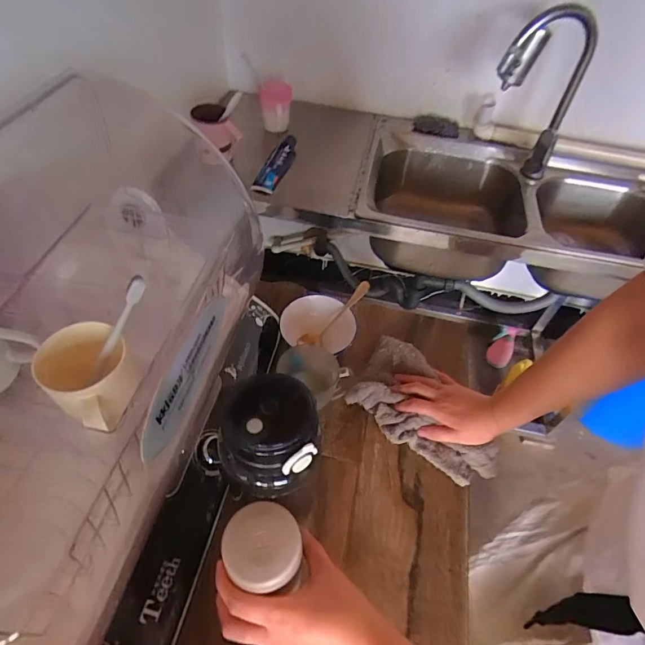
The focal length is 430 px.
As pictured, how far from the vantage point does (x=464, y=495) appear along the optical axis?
0.577 meters

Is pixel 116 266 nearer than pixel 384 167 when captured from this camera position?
Yes

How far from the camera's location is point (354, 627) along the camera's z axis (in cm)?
34.6

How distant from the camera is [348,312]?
0.693 m

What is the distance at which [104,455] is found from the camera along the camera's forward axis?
46.0 centimetres

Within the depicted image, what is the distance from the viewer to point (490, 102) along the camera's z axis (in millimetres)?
1046

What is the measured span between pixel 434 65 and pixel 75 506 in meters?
1.146

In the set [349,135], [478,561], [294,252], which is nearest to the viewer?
[478,561]

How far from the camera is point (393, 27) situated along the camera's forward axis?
861mm

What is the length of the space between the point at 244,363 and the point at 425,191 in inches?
30.34

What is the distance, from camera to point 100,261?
56.4cm

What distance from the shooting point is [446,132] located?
3.728 feet

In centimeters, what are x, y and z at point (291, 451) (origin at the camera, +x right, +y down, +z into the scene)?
(-2.5, 10.4, 34.5)

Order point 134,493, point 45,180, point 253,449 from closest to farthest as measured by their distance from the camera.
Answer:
point 253,449, point 134,493, point 45,180

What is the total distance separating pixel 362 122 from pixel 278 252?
1.964 ft

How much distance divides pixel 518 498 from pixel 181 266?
1.267 metres

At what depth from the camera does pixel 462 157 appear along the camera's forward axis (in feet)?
3.668

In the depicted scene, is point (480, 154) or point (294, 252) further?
point (294, 252)

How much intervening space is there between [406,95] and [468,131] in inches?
7.57

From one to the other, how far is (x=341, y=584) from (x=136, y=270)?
460mm

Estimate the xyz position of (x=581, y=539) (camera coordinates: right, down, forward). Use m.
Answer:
(0.295, 0.248, 0.488)

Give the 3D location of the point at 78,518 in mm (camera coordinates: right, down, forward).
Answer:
(-249, 200, 437)

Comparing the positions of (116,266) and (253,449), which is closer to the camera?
(253,449)
